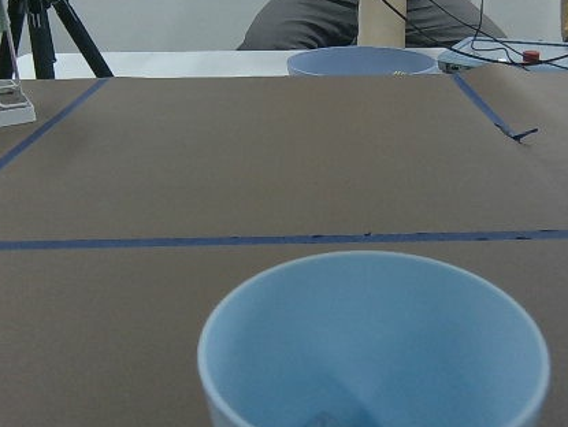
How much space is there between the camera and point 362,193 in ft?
1.397

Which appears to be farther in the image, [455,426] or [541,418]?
[541,418]

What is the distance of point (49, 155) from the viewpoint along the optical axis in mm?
512

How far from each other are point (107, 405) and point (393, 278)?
0.137 m

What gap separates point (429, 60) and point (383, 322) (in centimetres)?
71.1

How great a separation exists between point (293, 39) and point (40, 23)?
2.244 feet

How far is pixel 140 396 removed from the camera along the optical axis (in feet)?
0.850

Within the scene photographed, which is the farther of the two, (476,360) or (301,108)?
(301,108)

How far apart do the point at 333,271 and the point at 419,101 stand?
0.473 meters

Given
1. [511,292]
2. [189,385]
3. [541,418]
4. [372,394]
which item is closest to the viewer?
[372,394]

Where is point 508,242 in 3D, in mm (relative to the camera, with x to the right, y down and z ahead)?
(127, 17, 355)

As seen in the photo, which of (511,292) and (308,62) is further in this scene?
(308,62)

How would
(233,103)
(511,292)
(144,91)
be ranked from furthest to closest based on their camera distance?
(144,91)
(233,103)
(511,292)

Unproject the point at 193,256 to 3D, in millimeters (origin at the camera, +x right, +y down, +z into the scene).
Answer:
(-50, 24, 358)

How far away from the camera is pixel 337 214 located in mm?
399

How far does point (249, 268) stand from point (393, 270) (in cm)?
17.3

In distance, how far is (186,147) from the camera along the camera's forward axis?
523mm

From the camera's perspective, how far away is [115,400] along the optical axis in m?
0.257

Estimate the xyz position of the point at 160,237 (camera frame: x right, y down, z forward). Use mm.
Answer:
(-72, 14, 380)

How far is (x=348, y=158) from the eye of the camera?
48.8cm

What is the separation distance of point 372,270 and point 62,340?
174 millimetres

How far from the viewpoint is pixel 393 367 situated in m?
0.187

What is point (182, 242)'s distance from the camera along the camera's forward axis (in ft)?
1.220
